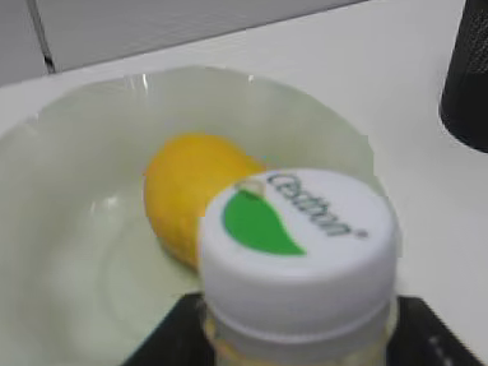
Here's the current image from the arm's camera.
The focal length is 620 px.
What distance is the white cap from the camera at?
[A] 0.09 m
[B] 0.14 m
[A] 0.09 m

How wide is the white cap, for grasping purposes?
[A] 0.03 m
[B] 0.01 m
[A] 0.03 m

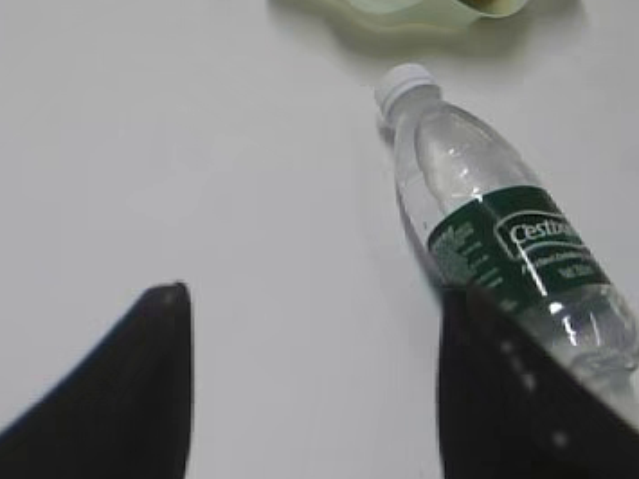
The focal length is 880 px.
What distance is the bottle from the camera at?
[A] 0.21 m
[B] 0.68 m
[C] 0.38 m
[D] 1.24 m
[C] 0.38 m

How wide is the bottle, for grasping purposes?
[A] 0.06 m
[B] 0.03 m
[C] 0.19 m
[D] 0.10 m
[A] 0.06 m

